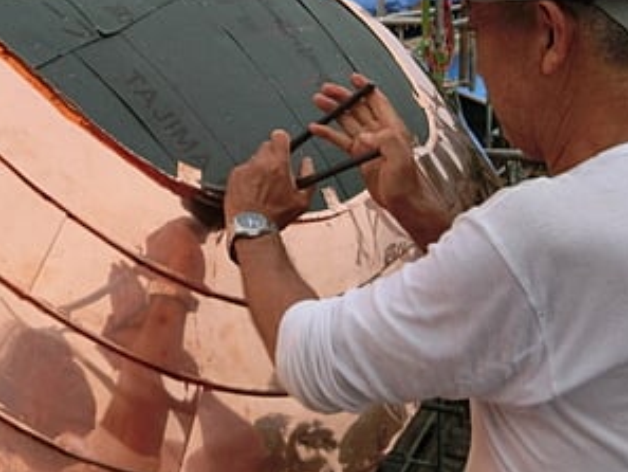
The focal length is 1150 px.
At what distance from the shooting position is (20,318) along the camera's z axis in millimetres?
1997

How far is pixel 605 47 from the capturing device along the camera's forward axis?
1739 mm

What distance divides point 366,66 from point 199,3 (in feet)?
2.12

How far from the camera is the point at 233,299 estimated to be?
2332 millimetres

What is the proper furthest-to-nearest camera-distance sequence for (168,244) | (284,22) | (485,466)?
(284,22) → (168,244) → (485,466)

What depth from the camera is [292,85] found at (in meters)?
3.08

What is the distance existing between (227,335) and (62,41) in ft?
2.63

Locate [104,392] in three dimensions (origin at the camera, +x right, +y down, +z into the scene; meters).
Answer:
(-0.37, 0.27, 2.01)

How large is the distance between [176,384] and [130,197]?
424mm

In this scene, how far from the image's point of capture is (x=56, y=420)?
1.93 metres

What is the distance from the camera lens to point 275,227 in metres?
2.10

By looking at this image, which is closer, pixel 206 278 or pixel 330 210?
pixel 206 278

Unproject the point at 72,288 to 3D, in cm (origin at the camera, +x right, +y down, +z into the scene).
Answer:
(-44, 10, 211)

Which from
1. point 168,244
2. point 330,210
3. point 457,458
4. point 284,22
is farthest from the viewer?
point 457,458

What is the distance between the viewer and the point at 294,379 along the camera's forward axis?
5.79ft

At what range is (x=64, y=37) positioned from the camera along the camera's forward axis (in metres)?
2.58

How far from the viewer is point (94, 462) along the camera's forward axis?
193cm

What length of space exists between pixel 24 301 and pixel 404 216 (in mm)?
794

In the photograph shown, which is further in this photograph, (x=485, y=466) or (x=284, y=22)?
(x=284, y=22)

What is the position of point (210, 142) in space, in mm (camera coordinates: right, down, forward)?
(-238, -214, 2637)

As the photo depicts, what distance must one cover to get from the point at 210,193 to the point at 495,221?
3.25 feet

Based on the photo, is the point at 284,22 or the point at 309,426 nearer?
the point at 309,426

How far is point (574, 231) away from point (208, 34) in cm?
167
